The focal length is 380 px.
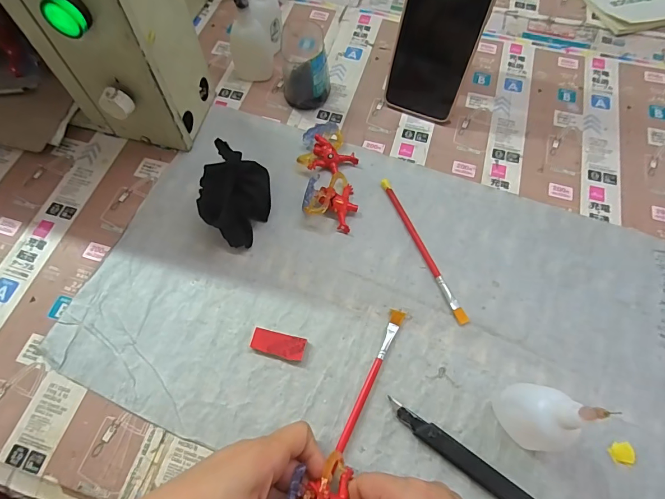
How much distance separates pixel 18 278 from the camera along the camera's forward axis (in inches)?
13.37

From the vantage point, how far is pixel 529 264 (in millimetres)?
345

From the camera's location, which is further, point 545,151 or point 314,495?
point 545,151

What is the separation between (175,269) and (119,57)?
178 millimetres

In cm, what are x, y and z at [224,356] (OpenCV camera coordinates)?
(-8.8, 8.7, 31.0)

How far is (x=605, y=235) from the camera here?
357 mm

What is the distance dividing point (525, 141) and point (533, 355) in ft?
0.743

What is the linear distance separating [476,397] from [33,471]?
0.331 metres

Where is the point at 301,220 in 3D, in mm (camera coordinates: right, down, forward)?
(-30, -28, 365)

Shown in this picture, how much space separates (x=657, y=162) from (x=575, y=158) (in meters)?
0.082

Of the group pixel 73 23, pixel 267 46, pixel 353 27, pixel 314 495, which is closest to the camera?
pixel 314 495

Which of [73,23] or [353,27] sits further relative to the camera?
[353,27]

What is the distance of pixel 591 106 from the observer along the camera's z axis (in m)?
0.427

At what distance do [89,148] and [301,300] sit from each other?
28.2 cm

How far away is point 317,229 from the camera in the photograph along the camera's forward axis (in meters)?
0.361

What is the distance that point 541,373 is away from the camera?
12.01 inches

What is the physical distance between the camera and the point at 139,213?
0.368 meters

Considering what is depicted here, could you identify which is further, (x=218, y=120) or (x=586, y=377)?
(x=218, y=120)

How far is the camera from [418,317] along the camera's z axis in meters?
0.325

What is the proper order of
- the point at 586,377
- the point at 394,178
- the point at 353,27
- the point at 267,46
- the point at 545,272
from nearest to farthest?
the point at 586,377, the point at 545,272, the point at 394,178, the point at 267,46, the point at 353,27

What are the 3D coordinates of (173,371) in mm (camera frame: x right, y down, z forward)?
(-126, 97, 304)

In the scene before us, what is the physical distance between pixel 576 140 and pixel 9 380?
56.8 cm

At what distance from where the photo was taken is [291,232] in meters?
0.360
